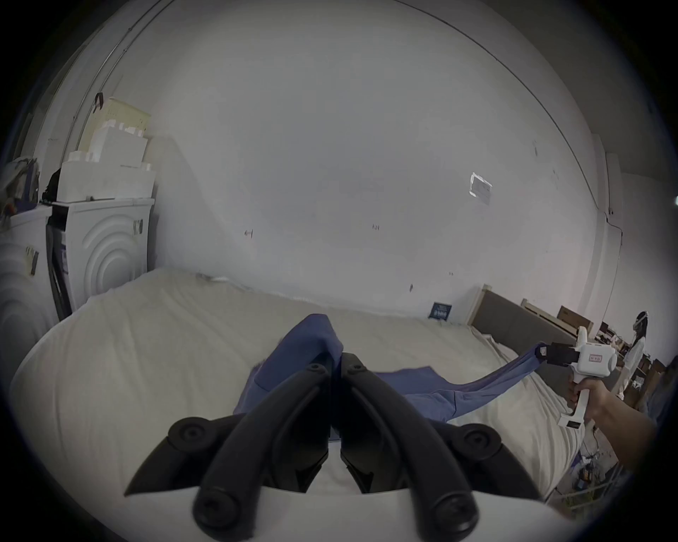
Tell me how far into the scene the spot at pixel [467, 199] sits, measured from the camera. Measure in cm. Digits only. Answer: 106.8
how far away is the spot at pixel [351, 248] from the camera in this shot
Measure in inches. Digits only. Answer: 41.3
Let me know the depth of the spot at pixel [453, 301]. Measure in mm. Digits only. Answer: 1254
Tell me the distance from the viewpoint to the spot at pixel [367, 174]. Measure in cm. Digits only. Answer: 95.8
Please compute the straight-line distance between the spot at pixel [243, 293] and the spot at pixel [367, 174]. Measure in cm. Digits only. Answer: 84.1
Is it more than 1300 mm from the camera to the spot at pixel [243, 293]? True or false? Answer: False.
